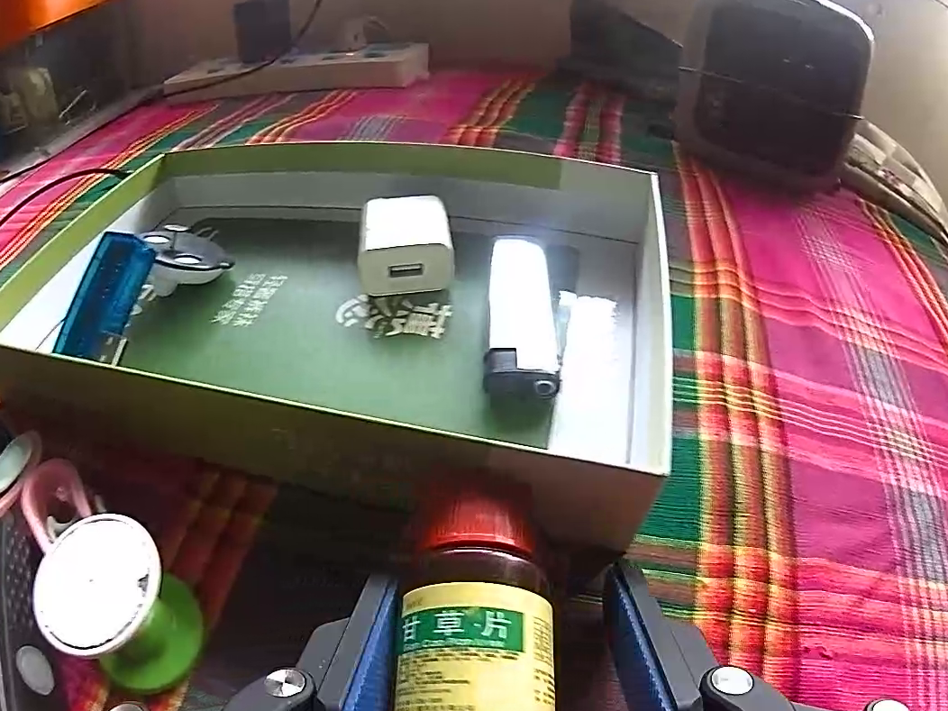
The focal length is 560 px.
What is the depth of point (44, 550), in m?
0.11
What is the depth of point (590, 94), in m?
0.39
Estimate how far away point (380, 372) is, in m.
0.17
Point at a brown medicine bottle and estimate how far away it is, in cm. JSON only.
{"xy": [477, 619], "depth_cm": 9.5}
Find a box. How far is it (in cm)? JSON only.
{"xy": [597, 464], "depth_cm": 11.1}
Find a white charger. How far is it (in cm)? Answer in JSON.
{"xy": [406, 249], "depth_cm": 18.1}
